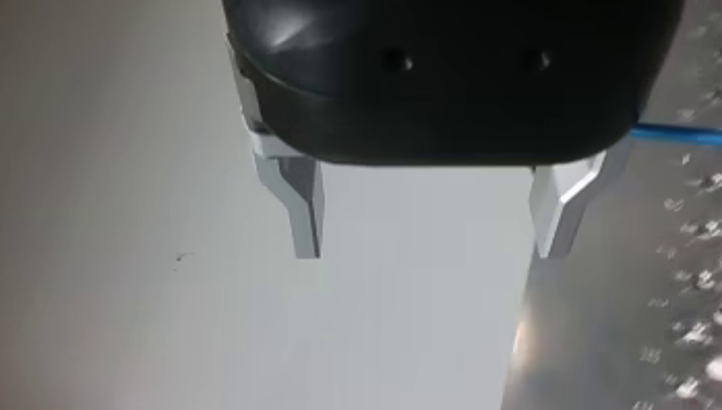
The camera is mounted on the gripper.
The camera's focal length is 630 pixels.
For my depth test, please say which of the point at column 104, row 100 and the point at column 96, row 400 is the farther object.
point at column 104, row 100

Given the point at column 600, row 311 and the point at column 129, row 309, return the one farther from the camera.
point at column 129, row 309

does the point at column 123, row 168 exceed 110 cm in distance from the camera
yes

What's the camera depth reading for the point at column 646, row 195 in centimetres? Round it.
24

